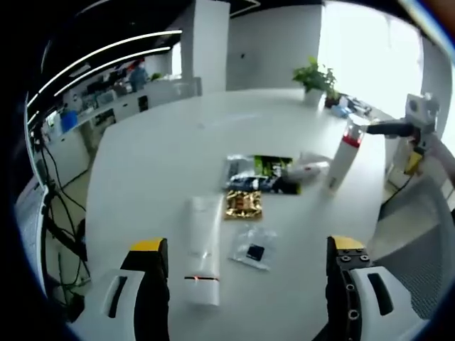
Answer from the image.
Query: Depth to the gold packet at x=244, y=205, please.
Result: 10.0 in
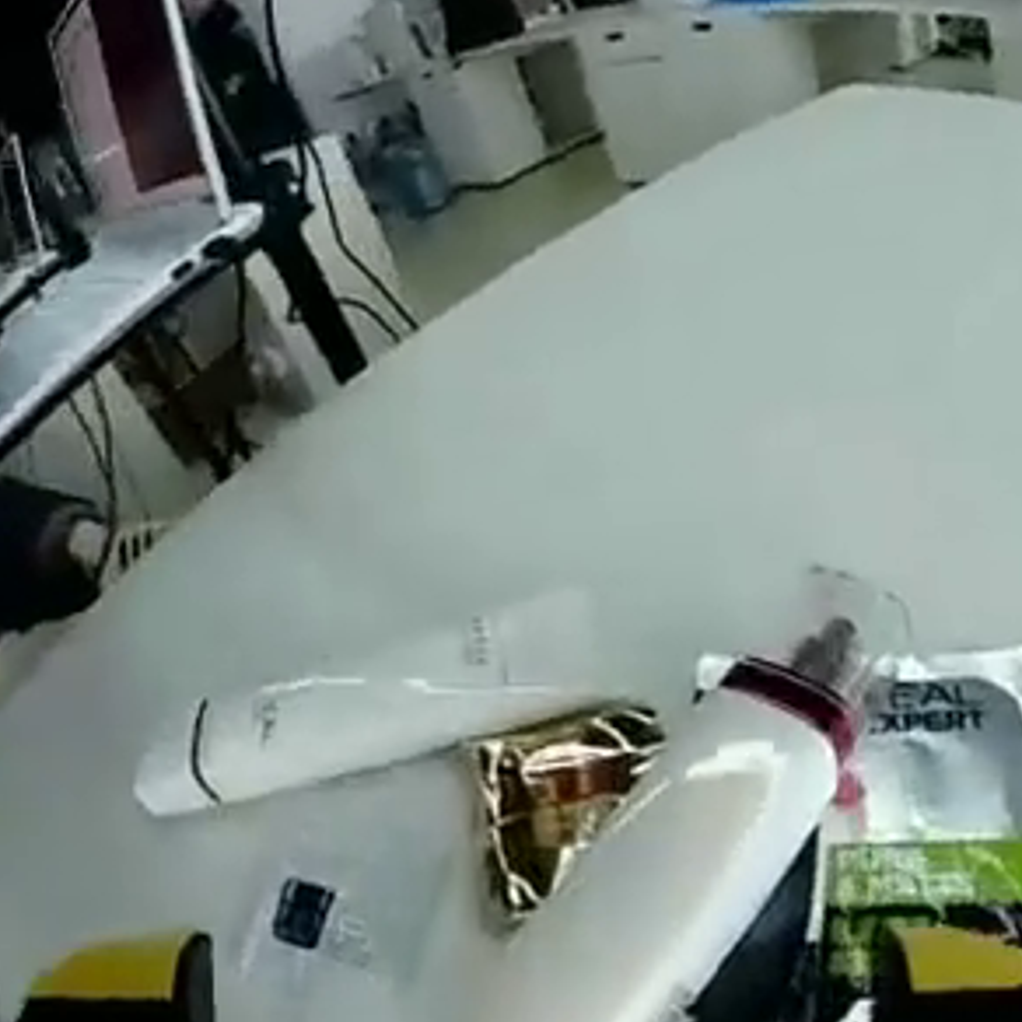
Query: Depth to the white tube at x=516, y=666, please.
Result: 9.6 in
